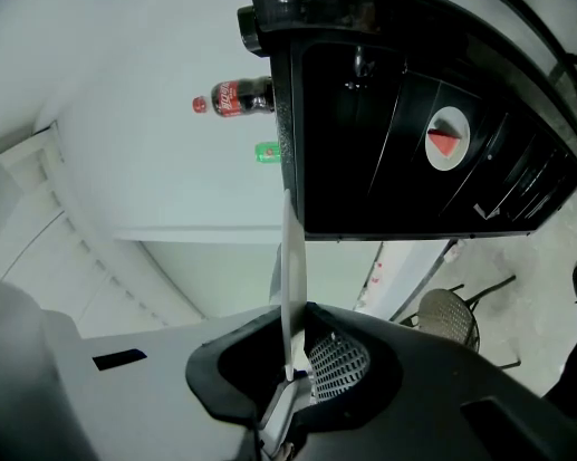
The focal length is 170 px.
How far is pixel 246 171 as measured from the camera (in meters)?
0.655

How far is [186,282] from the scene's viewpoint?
1.631 meters

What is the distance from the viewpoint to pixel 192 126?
541mm

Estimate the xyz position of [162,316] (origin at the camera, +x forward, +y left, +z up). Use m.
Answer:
(1.702, 1.555, -1.061)

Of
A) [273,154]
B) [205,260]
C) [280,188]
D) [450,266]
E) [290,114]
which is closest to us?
[290,114]

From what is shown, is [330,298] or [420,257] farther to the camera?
[330,298]

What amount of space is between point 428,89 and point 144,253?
214.7 cm

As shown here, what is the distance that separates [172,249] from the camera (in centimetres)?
130.4

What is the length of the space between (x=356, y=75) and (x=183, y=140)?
687 millimetres

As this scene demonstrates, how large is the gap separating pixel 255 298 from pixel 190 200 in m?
1.248

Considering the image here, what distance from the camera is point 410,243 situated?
863mm

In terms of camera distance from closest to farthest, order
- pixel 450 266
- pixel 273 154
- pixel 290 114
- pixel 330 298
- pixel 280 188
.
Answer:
pixel 290 114 → pixel 273 154 → pixel 280 188 → pixel 450 266 → pixel 330 298

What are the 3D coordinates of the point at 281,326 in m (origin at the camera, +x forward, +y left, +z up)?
(0.095, 0.005, -0.058)

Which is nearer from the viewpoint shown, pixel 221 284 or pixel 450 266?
pixel 450 266

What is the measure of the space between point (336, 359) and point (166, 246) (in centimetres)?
161.5

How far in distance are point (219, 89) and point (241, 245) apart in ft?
3.428

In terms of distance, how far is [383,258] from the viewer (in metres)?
1.167

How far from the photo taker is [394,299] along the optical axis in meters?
1.246

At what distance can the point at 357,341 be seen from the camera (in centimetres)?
6.6

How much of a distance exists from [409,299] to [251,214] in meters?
1.518

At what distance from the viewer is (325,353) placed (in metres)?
0.087

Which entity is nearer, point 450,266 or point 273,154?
point 273,154

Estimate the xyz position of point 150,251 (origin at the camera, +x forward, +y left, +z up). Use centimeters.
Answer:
(137.3, 132.5, -21.1)
